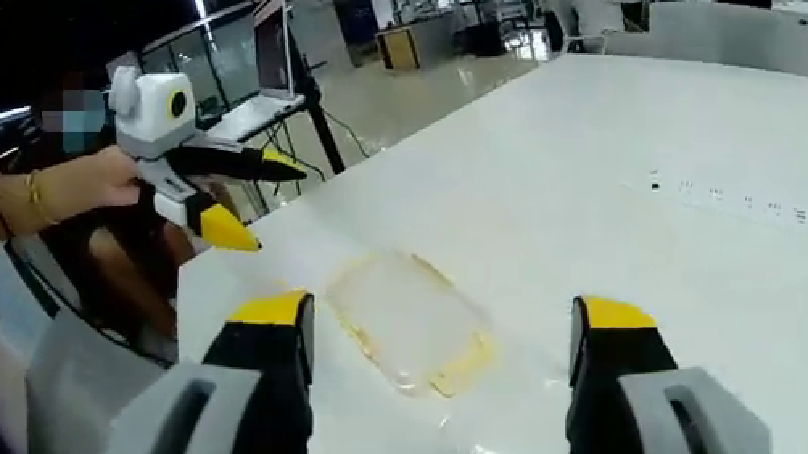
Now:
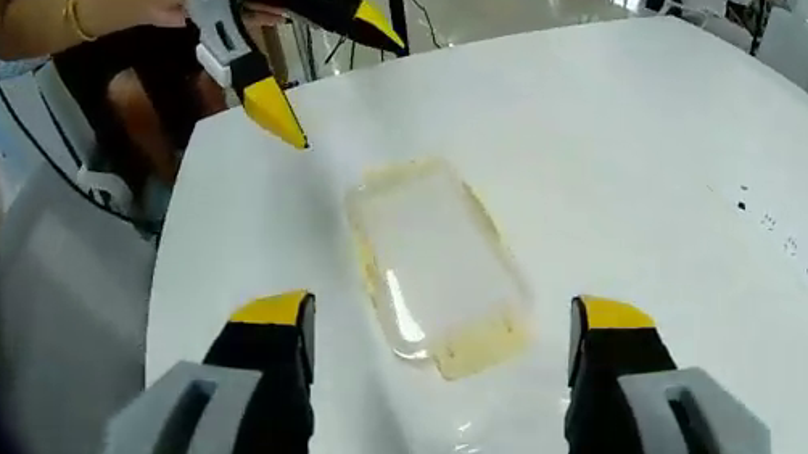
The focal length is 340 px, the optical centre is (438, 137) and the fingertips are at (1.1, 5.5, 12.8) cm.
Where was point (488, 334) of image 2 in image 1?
[467, 354]
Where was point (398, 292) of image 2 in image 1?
[385, 345]
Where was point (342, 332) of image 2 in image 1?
[349, 386]
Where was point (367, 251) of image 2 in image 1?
[352, 324]
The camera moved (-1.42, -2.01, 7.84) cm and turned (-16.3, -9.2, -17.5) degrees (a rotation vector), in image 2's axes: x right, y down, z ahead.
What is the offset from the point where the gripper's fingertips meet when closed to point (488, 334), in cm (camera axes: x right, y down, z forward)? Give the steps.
Match in image 1: (467, 354)
Lens distortion: too large to triangulate
Depth ≈ 19.8 cm
Right of the camera ≈ 3.4 cm
Down from the camera ≈ 13.2 cm
From the fingertips = (right, down, depth) - fingertips = (3.4, 13.2, 19.8) - (1.1, 5.5, 12.8) = (2.3, 7.7, 7.0) cm
Would the fingertips close on that exact spot? no
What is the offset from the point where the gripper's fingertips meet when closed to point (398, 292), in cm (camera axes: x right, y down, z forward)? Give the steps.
Match in image 1: (385, 345)
Lens distortion: too large to triangulate
Depth ≈ 22.9 cm
Right of the camera ≈ -2.9 cm
Down from the camera ≈ 11.4 cm
From the fingertips = (right, down, depth) - fingertips = (-2.9, 11.4, 22.9) - (1.1, 5.5, 12.8) = (-4.0, 5.9, 10.1) cm
Would the fingertips close on that exact spot? no
